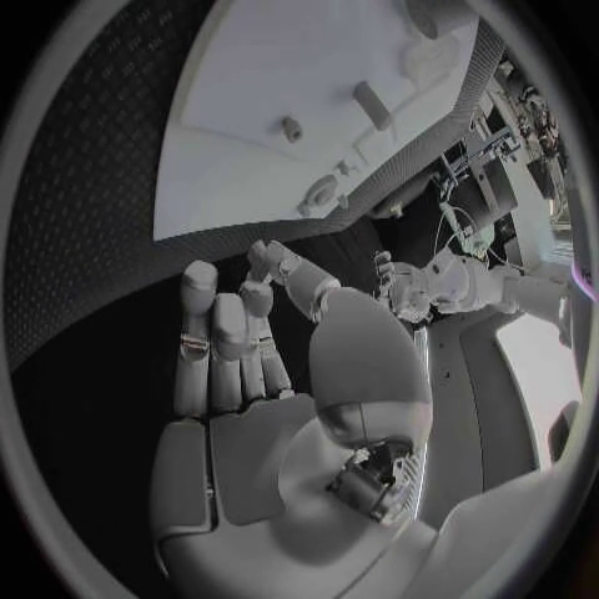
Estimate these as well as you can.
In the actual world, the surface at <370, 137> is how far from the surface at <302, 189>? 11.5 cm
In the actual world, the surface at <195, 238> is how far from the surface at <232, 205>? 6.0 cm
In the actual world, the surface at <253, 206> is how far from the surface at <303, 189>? 8.3 cm
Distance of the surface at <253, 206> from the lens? 20.4 cm
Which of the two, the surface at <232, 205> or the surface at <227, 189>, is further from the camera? The surface at <232, 205>
